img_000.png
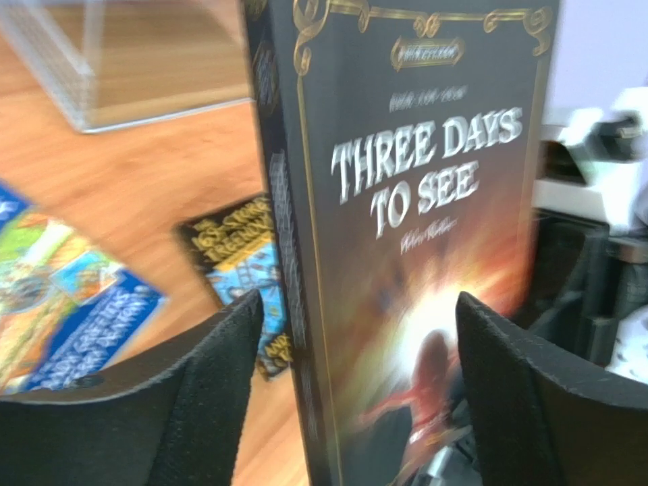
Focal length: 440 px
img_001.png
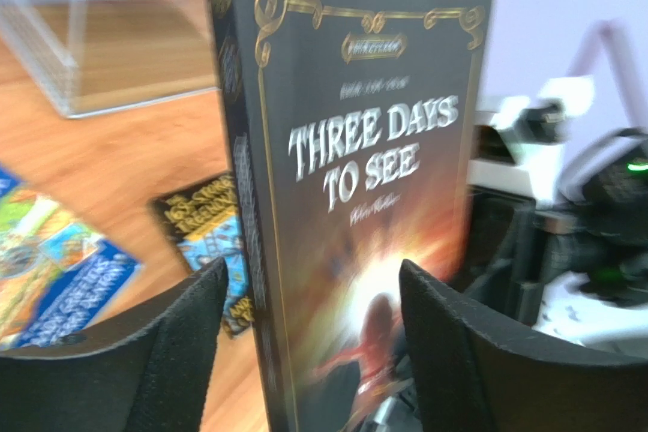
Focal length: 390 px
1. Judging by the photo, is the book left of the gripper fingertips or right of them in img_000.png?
left
